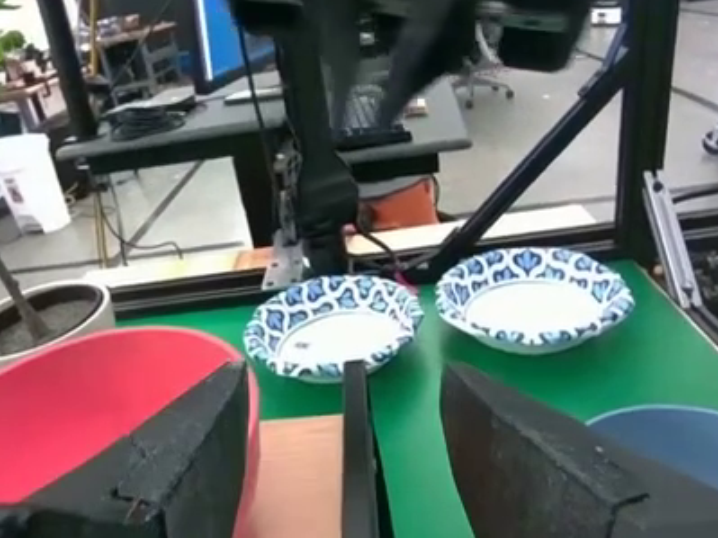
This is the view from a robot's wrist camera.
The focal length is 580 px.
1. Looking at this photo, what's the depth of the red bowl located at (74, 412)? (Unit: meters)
around 0.266 m
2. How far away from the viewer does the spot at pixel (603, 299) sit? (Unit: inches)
around 23.9 in
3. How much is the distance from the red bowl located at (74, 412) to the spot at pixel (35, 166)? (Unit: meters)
around 3.876 m
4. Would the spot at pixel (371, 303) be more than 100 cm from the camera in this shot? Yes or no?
no
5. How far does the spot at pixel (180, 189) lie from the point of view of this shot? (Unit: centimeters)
around 393.8 cm
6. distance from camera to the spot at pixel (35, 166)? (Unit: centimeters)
around 353.8 cm
